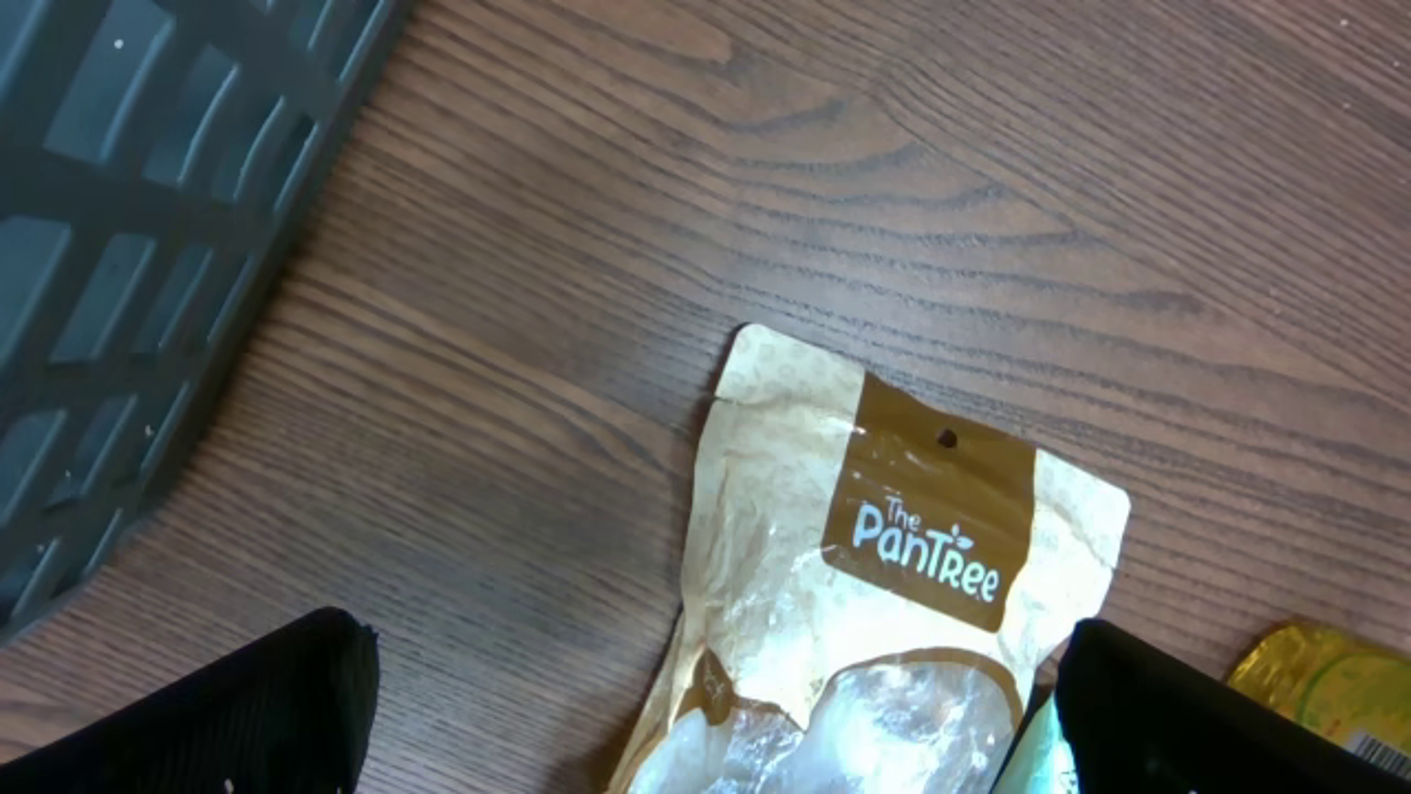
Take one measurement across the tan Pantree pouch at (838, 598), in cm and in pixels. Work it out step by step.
Physical span ≈ 12.5 cm
Opposite edges: (684, 558), (1048, 653)
Apparent span = √((1048 - 684)² + (653 - 558)²) = 376 px
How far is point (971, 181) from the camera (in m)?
0.239
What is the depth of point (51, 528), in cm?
17.1
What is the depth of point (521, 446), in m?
0.233
